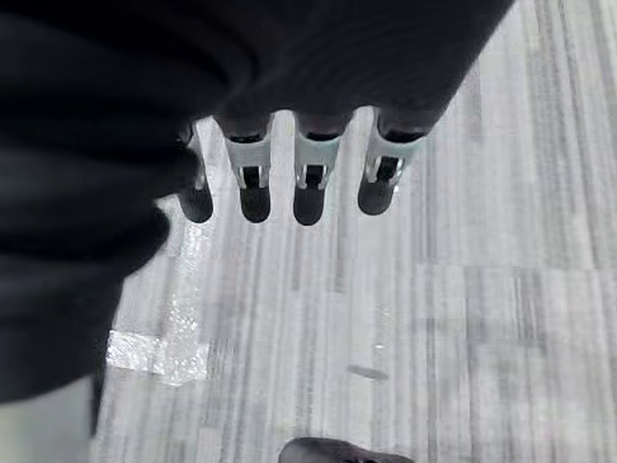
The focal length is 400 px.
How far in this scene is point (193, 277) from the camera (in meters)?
0.623

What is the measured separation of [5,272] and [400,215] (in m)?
0.604

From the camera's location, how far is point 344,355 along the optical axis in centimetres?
56.7

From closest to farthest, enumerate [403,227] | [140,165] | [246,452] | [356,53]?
[140,165]
[356,53]
[246,452]
[403,227]

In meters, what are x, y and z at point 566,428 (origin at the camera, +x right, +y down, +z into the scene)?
(0.321, 0.248, 0.532)

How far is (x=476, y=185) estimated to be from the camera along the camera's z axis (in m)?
0.638

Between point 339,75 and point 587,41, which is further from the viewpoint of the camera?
point 587,41

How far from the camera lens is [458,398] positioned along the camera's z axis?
0.543m

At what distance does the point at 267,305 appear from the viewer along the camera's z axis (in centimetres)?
59.8

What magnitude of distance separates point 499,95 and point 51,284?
0.749 m

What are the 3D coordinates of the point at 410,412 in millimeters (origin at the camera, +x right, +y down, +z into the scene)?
(134, 240, 537)

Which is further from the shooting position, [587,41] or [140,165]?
[587,41]

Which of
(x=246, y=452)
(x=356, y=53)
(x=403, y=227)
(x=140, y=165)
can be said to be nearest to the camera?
(x=140, y=165)

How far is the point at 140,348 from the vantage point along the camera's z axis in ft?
1.922

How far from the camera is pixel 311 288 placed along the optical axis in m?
0.604

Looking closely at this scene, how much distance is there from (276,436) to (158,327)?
240mm

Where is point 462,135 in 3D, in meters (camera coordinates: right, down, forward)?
(0.234, -0.148, 0.667)

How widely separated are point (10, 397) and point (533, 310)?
633 mm

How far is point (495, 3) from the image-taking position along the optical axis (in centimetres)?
7.3

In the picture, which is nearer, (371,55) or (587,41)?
(371,55)

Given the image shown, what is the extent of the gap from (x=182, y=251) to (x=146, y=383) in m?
0.213

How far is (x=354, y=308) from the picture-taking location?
58.9cm

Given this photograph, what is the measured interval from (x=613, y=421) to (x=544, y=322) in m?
0.138
